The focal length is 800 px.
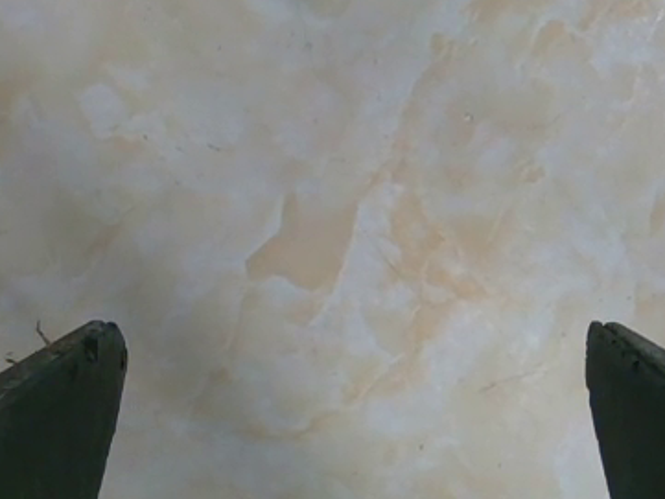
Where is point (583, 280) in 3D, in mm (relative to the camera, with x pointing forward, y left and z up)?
(271, -86, -11)

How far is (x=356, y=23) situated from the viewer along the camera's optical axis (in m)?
0.256

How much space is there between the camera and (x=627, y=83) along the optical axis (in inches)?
10.25

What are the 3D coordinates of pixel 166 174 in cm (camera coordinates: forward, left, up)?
(26.4, 5.4, 2.5)

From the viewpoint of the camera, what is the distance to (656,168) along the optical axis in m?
0.265

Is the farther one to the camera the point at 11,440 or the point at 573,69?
the point at 573,69

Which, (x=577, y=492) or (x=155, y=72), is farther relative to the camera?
(x=577, y=492)

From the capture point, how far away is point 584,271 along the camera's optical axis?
0.889 ft

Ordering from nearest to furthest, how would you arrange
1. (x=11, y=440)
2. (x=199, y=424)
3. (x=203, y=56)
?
(x=11, y=440) → (x=203, y=56) → (x=199, y=424)

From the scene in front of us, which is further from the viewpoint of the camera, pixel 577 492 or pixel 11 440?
pixel 577 492

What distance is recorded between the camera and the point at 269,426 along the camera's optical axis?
0.915ft

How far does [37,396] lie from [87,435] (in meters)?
0.023

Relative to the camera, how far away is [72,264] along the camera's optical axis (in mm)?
268

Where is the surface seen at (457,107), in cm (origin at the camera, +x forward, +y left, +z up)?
(26.1, -4.1, 4.7)

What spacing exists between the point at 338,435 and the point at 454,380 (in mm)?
45

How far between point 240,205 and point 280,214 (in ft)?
0.045

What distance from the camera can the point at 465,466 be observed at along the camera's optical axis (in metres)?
0.282

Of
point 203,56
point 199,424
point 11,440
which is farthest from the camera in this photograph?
point 199,424

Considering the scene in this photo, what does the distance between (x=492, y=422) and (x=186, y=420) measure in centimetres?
10.7

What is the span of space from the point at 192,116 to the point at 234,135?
15 millimetres

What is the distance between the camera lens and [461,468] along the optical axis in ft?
0.926

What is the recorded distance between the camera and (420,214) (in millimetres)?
267
